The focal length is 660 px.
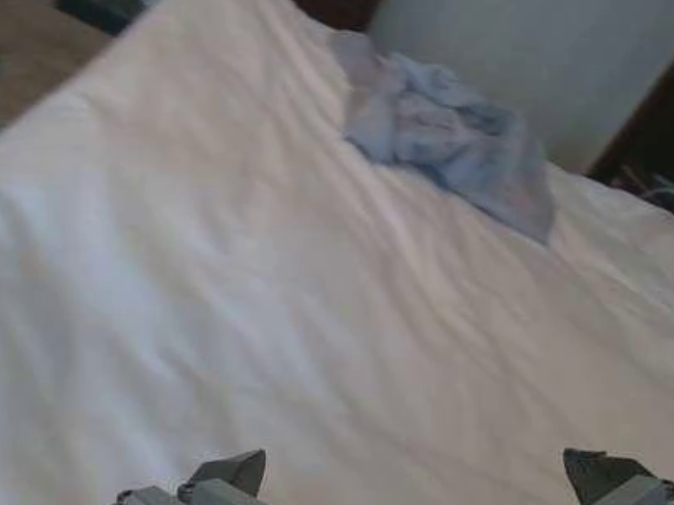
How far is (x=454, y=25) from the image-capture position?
11.191 feet

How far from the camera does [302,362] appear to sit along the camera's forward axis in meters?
0.507

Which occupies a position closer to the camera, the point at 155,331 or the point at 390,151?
the point at 155,331

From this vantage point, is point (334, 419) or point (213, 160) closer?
point (334, 419)

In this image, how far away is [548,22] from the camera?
3402 mm

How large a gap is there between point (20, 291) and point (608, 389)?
0.616 metres

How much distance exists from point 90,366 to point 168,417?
5.9cm

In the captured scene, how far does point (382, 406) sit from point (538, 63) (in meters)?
3.362

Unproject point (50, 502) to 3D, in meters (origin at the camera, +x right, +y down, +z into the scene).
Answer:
(-0.143, 0.125, 0.324)

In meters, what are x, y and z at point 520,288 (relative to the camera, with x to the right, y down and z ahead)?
(0.240, 0.047, 0.841)

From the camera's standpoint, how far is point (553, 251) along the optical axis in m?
1.074

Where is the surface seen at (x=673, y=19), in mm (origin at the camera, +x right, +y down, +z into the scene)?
(1749, -1212, 3394)

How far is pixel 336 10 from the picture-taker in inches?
114.12

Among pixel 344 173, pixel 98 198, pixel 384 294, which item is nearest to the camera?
pixel 98 198

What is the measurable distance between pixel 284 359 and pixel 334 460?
0.095 meters

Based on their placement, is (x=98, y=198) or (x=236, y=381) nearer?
(x=236, y=381)

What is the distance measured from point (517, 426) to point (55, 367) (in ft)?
1.298

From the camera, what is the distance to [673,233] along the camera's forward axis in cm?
145.5

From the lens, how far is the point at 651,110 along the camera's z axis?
352.5 centimetres

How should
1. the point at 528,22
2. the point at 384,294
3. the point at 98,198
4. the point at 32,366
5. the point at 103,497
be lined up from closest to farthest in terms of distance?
the point at 103,497, the point at 32,366, the point at 98,198, the point at 384,294, the point at 528,22

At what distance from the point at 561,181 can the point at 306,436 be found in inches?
52.36

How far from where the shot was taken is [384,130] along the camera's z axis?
3.128 feet

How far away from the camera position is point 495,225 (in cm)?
102.7
